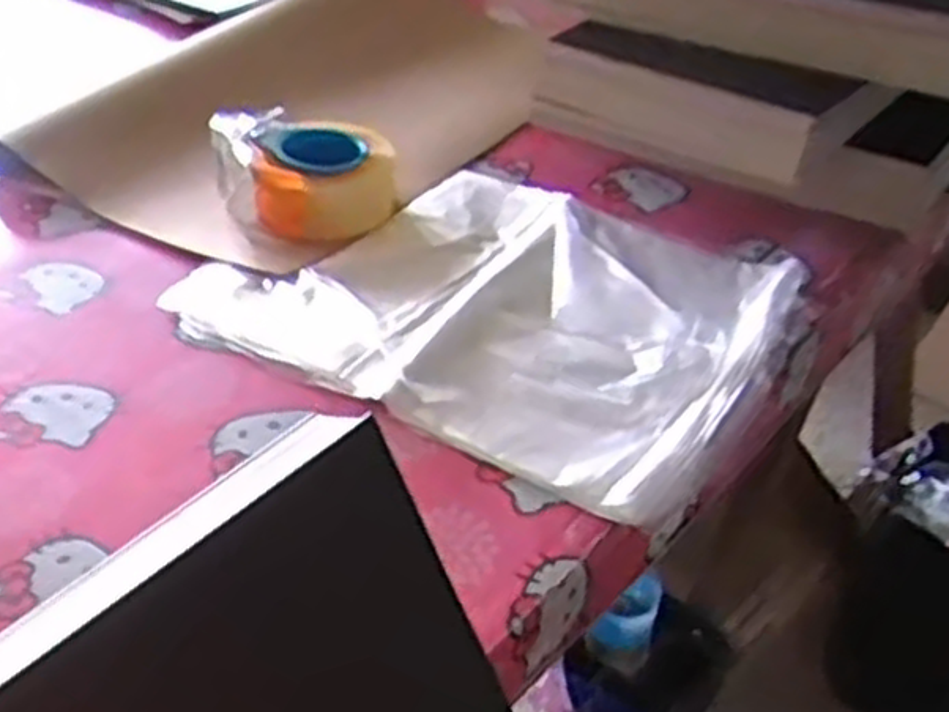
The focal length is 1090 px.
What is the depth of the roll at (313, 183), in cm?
95.6
